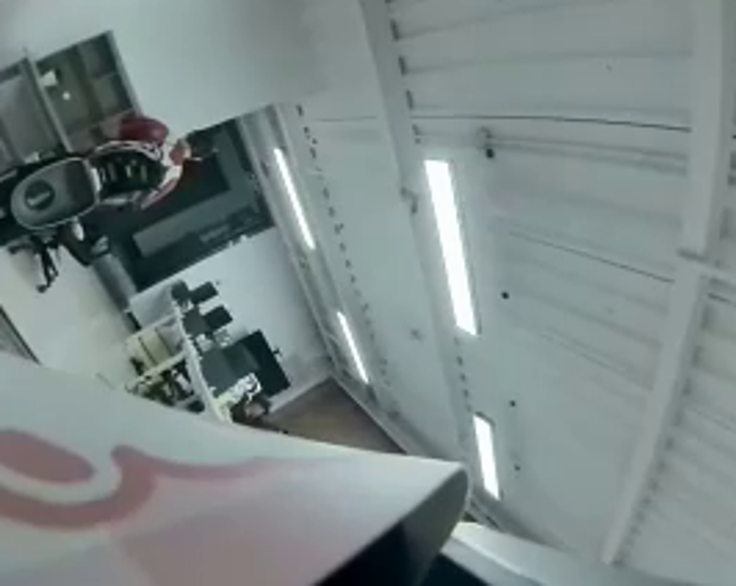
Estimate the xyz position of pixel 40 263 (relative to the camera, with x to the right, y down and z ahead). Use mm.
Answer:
(-2610, -265, 2897)

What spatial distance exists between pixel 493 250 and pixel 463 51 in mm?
1250

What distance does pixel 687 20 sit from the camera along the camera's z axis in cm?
117.4

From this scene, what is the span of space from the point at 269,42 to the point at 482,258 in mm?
2562

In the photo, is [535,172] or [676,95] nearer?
[676,95]

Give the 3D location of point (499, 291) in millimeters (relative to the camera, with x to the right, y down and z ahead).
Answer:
(916, -16, 2834)

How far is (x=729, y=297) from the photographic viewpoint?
4.883 feet

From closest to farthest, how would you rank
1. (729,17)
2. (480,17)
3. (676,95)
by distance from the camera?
(729,17) < (676,95) < (480,17)

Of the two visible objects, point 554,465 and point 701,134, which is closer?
point 701,134

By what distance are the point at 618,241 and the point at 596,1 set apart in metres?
1.118

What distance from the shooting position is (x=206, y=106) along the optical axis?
3304 mm

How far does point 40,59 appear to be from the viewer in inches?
92.73

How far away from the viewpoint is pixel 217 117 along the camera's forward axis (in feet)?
11.138

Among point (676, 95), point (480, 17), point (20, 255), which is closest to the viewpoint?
point (676, 95)

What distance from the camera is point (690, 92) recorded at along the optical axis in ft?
4.254

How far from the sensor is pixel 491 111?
2.214m

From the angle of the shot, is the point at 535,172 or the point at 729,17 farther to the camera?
the point at 535,172

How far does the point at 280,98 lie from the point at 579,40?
2677 mm

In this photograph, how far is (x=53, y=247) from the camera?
9.478 feet

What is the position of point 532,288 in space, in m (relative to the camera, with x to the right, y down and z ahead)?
(1.049, -0.035, 2.555)

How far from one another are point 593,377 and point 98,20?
14.000 feet

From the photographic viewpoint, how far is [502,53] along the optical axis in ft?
6.444

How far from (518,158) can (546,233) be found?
0.451 meters
